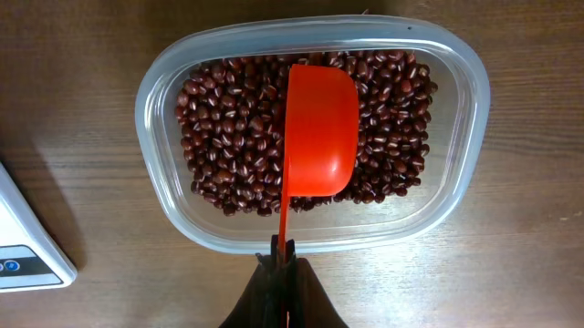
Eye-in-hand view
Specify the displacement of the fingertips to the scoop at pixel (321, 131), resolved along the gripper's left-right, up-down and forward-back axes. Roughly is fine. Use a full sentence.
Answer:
The hand-frame displacement from the fingertips to the scoop at pixel (321, 131) is 13 mm to the right, 33 mm up and 44 mm forward.
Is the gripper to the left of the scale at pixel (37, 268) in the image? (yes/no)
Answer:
no
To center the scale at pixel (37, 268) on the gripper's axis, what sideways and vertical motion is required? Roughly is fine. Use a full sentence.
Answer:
Aligning the claw with the scale at pixel (37, 268) in the tool frame takes 215 mm to the left and 114 mm down.
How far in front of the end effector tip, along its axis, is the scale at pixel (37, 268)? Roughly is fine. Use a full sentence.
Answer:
Only counting the approach direction, the scale at pixel (37, 268) is forward of the fingertip plane by 117 mm.
